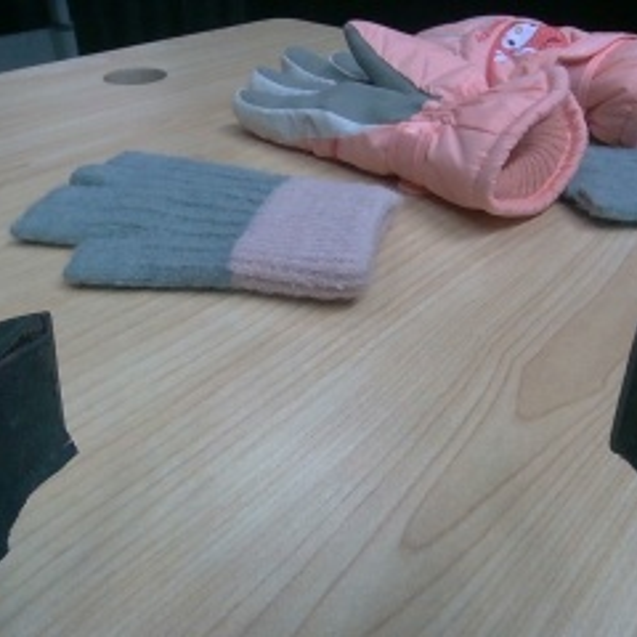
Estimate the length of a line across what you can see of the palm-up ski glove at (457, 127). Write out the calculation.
True size: about 19.2 cm
Endpoints: (250, 86), (583, 153)
Apparent size = sqrt((583 - 250)^2 + (153 - 86)^2) = 340 px
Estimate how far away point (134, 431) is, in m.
0.168
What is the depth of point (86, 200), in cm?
26.0
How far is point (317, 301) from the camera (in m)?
0.218
